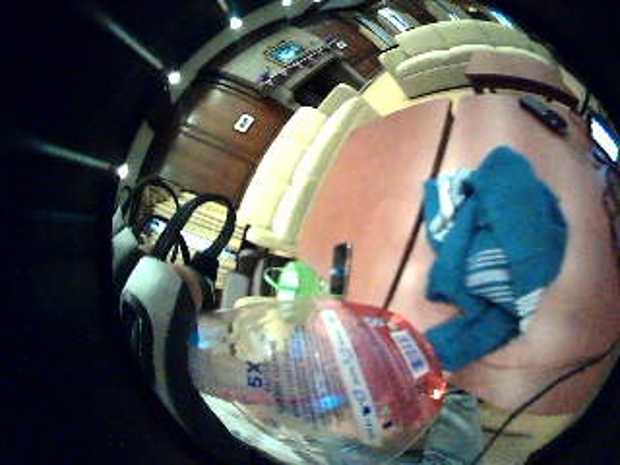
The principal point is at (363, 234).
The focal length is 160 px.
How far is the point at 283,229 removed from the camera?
3.610 feet

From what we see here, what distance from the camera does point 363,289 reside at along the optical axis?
347mm

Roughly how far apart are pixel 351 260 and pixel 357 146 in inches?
19.41

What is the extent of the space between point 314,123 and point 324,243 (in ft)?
4.626

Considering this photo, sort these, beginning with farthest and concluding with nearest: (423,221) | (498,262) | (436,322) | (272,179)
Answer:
1. (272,179)
2. (423,221)
3. (436,322)
4. (498,262)

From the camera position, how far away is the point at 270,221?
1.282m

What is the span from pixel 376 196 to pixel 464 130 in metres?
0.297

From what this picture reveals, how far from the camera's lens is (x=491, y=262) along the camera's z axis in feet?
0.507

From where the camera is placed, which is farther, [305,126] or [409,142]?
[305,126]

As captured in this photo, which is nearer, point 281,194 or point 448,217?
point 448,217

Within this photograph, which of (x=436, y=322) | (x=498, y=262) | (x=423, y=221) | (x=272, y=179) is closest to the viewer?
(x=498, y=262)

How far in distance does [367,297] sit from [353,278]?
0.214 ft

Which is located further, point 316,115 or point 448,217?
point 316,115

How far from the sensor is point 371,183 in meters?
0.450

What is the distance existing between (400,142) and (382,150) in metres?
0.068

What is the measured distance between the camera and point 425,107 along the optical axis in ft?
1.278

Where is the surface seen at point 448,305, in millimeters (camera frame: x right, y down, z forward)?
(139, 116, 220)

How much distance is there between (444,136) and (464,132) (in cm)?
5.4

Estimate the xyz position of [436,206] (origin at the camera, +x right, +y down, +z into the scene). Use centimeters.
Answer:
(13.5, -5.2, 27.0)

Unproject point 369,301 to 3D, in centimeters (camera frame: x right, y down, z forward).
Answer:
(1.2, 14.5, 32.6)

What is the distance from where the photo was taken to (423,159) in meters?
0.333

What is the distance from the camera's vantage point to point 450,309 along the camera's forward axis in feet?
0.703

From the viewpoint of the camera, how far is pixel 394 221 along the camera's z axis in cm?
34.4
